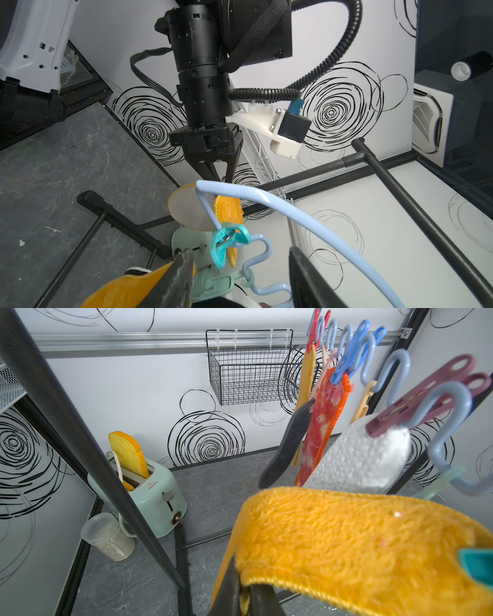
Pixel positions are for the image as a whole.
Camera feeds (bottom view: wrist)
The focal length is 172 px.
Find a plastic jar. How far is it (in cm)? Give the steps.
Pixel: (107, 537)
Endpoints: (88, 519), (132, 552)
Size in the image = sqrt((132 - 88)^2 + (552 - 519)^2) = 55 px
Physical size ≈ 13.3 cm
Depth = focal length * physical size / size in the image = 172 * 13.3 / 55 = 41.6 cm
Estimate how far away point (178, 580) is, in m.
0.349
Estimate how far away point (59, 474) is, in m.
0.508
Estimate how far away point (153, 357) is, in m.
0.477
